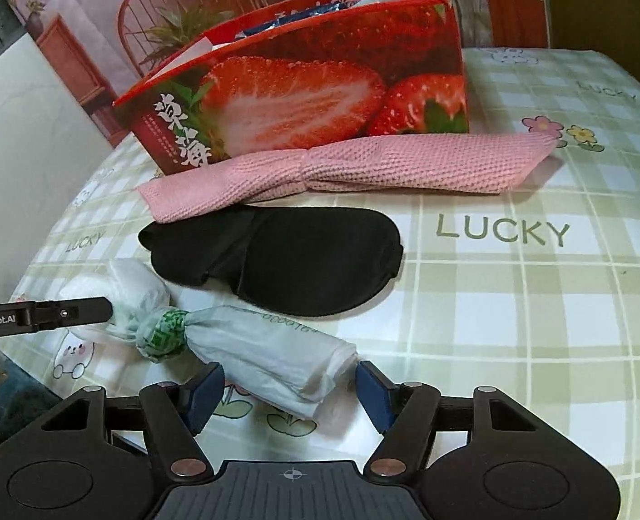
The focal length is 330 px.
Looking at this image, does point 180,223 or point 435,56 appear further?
point 180,223

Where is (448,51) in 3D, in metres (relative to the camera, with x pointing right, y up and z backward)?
(0.092, 0.146, -0.192)

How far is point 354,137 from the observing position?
269 mm

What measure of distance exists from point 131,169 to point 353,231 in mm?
424

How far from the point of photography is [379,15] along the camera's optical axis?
18.1 centimetres

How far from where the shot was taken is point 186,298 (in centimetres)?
24.7

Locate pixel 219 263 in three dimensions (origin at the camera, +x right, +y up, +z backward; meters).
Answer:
(-0.075, -0.002, -0.246)

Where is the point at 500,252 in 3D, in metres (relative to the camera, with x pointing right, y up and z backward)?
(0.113, 0.007, -0.191)

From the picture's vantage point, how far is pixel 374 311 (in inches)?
7.64

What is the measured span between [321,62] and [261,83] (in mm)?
52

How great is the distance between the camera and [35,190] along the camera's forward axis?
874 millimetres

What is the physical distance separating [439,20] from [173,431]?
0.254m

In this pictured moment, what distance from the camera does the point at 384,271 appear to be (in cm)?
20.3

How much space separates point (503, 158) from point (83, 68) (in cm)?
107.1

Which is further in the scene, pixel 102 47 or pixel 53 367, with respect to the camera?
pixel 102 47

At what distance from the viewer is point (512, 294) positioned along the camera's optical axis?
172 mm

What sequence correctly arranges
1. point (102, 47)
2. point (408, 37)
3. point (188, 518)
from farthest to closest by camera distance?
point (102, 47)
point (408, 37)
point (188, 518)

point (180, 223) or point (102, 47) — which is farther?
point (102, 47)

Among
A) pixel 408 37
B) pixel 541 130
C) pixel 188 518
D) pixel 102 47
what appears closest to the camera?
pixel 188 518

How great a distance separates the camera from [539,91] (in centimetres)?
28.7

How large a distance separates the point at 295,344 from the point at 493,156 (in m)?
0.191

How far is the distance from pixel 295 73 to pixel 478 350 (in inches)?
8.80

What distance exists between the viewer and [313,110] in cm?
25.5
